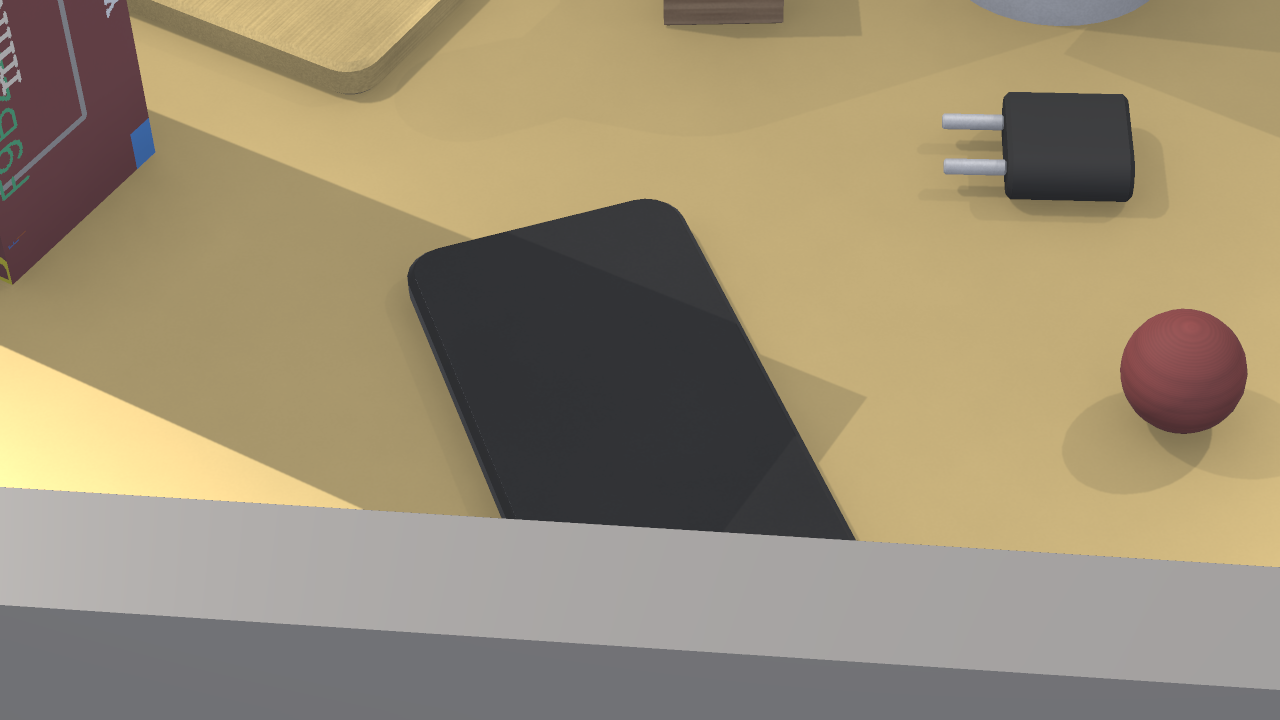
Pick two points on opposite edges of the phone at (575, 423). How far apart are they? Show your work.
True size ≈ 7.8 cm
Edge pixels: (479, 463), (753, 349)
Size in the image = √((753 − 479)² + (463 − 349)²) = 297 px
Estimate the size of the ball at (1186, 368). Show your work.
True size ≈ 3.1 cm
Edge pixels: (1139, 415), (1228, 327)
Size in the image = √((1228 − 1139)² + (415 − 327)²) = 125 px
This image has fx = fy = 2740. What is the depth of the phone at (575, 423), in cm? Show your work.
Distance = focal length × true size / size in the image = 2740 × 7.8 / 297 = 72.0 cm
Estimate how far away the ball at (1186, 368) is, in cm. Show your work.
Distance = focal length × true size / size in the image = 2740 × 3.1 / 125 = 68.0 cm
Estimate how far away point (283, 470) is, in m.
0.69
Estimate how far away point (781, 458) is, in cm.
67.5
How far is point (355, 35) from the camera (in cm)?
79.0
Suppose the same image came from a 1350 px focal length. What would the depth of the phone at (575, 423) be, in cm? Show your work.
Distance = focal length × true size / size in the image = 1350 × 7.8 / 297 = 35.5 cm
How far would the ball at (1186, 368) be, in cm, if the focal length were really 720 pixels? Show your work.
Distance = focal length × true size / size in the image = 720 × 3.1 / 125 = 17.9 cm
